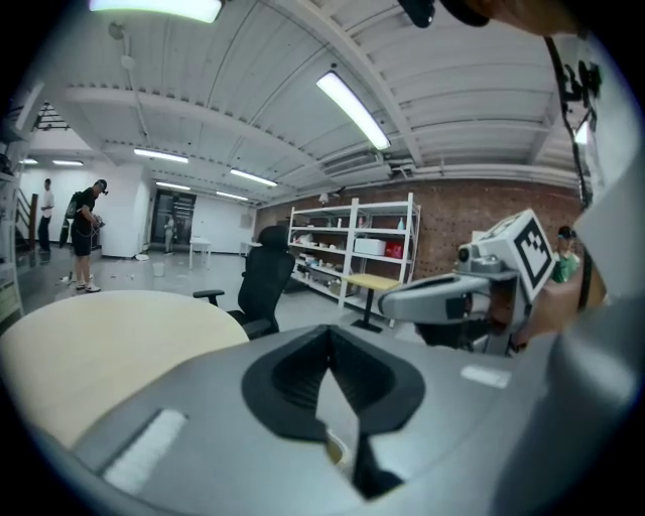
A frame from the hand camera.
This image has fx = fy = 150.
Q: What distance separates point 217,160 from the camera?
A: 2.95 metres or so.
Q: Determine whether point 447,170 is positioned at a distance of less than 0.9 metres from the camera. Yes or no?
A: No.
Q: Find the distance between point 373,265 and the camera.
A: Looks like 2.89 metres.
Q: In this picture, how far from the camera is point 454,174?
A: About 1.73 metres.
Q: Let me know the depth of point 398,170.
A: That's 2.34 metres.
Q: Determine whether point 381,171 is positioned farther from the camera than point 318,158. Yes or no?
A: No.
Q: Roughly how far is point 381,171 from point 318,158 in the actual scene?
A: My estimate is 1.32 metres.
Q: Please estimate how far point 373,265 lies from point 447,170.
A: approx 2.10 metres
